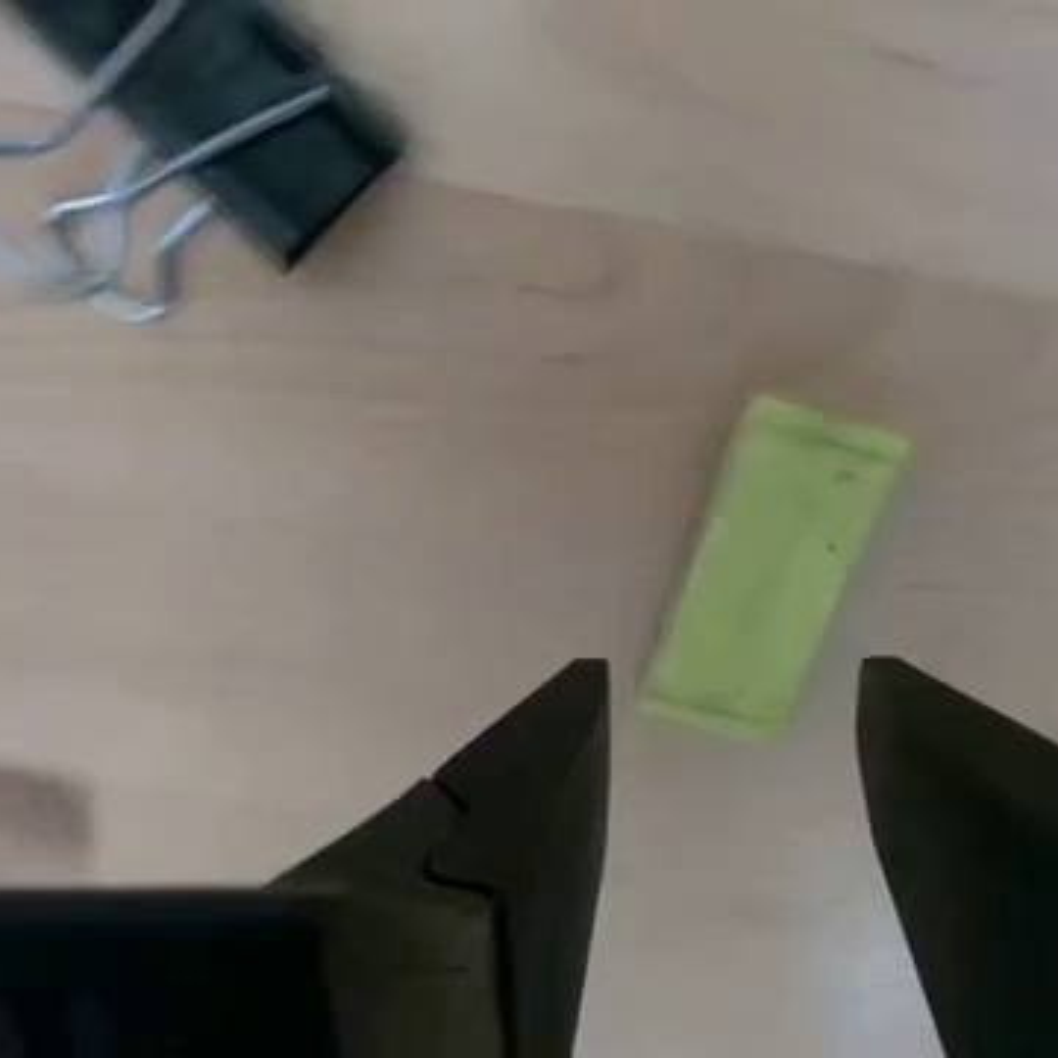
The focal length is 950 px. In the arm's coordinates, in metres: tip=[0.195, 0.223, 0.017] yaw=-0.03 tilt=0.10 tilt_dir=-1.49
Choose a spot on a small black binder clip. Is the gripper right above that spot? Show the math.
Small black binder clip: pixel (254, 121)
Going straight down, the gripper lands at: (717, 609)
Offset right in the image ≈ -0.051 m
Offset up in the image ≈ 0.060 m
Image right, in the arm's axes = (cos(yaw), sin(yaw)) = (cos(-0.03), sin(-0.03)) = (1.000, -0.030)
Image up, in the arm's axes = (-sin(yaw), cos(yaw)) = (0.030, 1.000)
Move = offset right · image right + offset up · image up = -0.051 · (1.000, -0.030) + 0.060 · (0.030, 1.000) = (-0.049, 0.062) m
Goal = tip + move = (0.195, 0.223) + (-0.049, 0.062) = (0.146, 0.285) m
Length of the move = √((-0.049)² + 0.062²) = 0.079 m
Lined up (within 0.02 m)? 0.079 ≥ 0.02, so no
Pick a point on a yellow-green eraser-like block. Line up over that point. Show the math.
Yellow-green eraser-like block: pixel (806, 480)
Going straight down, the gripper lands at: (717, 609)
Offset right in the image ≈ 0.010 m
Offset up in the image ≈ 0.018 m
Image right, in the arm's axes = (cos(yaw), sin(yaw)) = (cos(-0.03), sin(-0.03)) = (1.000, -0.030)
Image up, in the arm's axes = (-sin(yaw), cos(yaw)) = (0.030, 1.000)
Move = offset right · image right + offset up · image up = 0.010 · (1.000, -0.030) + 0.018 · (0.030, 1.000) = (0.011, 0.018) m
Goal = tip + move = (0.195, 0.223) + (0.011, 0.018) = (0.206, 0.241) m
Length of the move = √(0.011² + 0.018²) = 0.021 m
Lined up before the move (within 0.02 m)? 0.021 ≥ 0.02, so no
